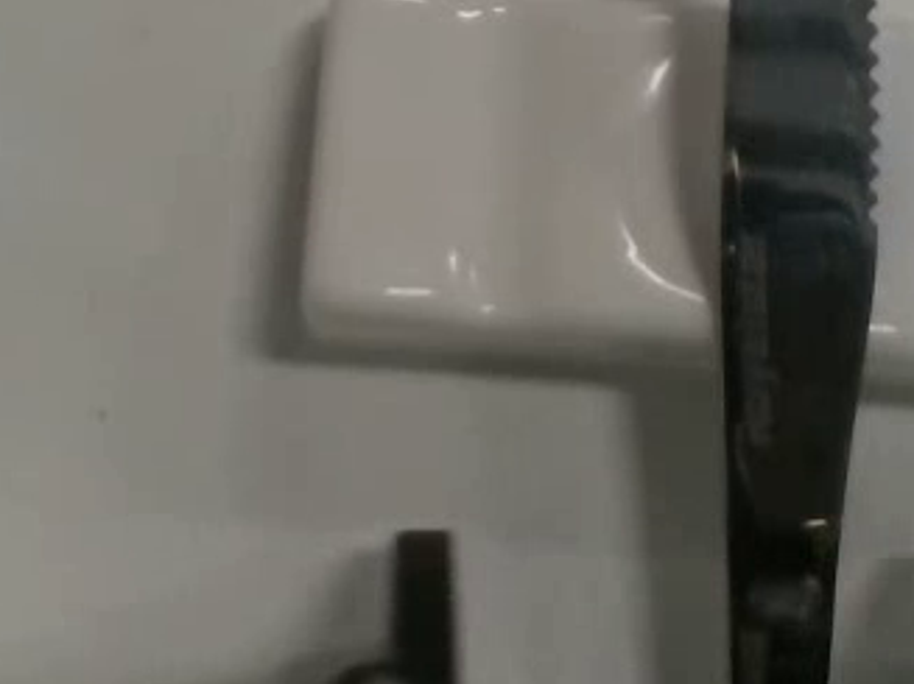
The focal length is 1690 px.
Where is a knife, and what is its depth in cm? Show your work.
Location: (798, 194)
Opposite edges: (722, 269), (873, 269)
Apparent size = 873 − 722 = 151 px
True size ≈ 1.7 cm
Depth = focal length × true size / apparent size = 1690 × 1.7 / 151 = 19.0 cm
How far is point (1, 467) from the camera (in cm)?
20.9
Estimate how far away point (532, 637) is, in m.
0.210
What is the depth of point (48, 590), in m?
0.208
